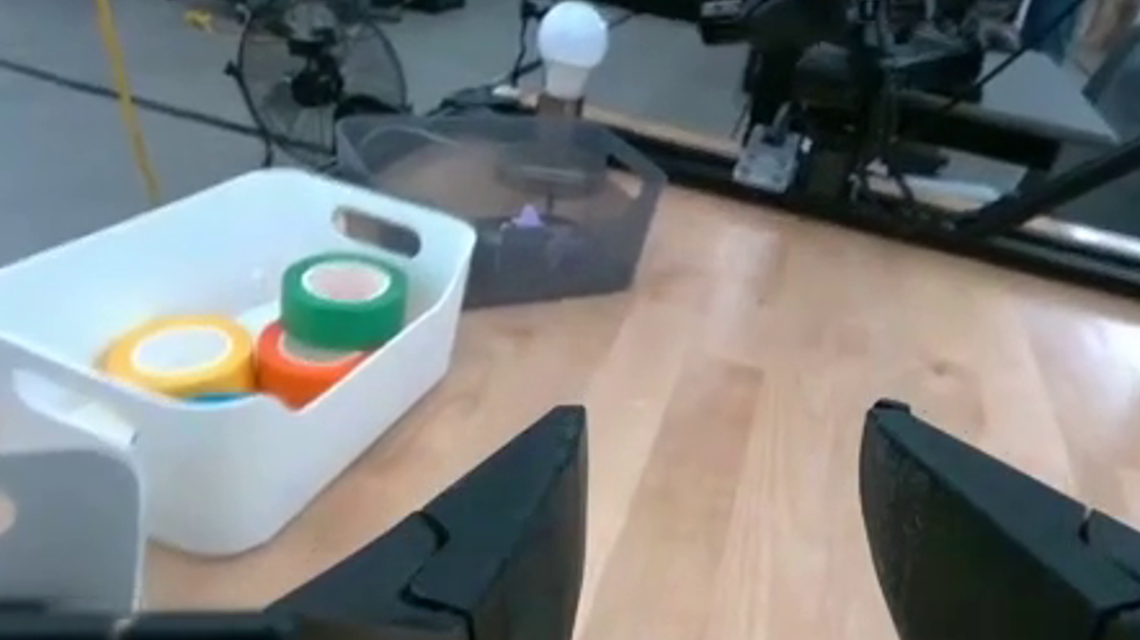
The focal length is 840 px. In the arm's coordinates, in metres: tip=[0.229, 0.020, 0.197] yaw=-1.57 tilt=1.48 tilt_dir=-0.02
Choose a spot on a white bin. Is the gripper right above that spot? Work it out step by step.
White bin: at (235, 458)
Spot straight below the gripper: below the image
Error right in the image ≈ -0.133 m
Error up in the image ≈ 0.153 m
Image right, in the arm's axes = (cos(yaw), sin(yaw)) = (cos(-1.57), sin(-1.57)) = (0.001, -1.000)
Image up, in the arm's axes = (-sin(yaw), cos(yaw)) = (1.000, 0.001)
Move = error right × image right + error up × image up = -0.133 × (0.001, -1.000) + 0.153 × (1.000, 0.001) = (0.153, 0.133) m
Target = tip + move = (0.229, 0.020) + (0.153, 0.133) = (0.382, 0.153) m
Distance to move = √(0.153² + 0.133²) = 0.203 m
Lined up (within 0.02 m)? 0.203 ≥ 0.02, so no
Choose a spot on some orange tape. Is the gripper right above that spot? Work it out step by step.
Orange tape: at (300, 370)
Spot straight below the gripper: below the image
Error right in the image ≈ -0.142 m
Error up in the image ≈ 0.241 m
Image right, in the arm's axes = (cos(yaw), sin(yaw)) = (cos(-1.57), sin(-1.57)) = (0.001, -1.000)
Image up, in the arm's axes = (-sin(yaw), cos(yaw)) = (1.000, 0.001)
Move = error right × image right + error up × image up = -0.142 × (0.001, -1.000) + 0.241 × (1.000, 0.001) = (0.241, 0.142) m
Target = tip + move = (0.229, 0.020) + (0.241, 0.142) = (0.470, 0.162) m
Distance to move = √(0.241² + 0.142²) = 0.280 m
Lined up (within 0.02 m)? 0.280 ≥ 0.02, so no
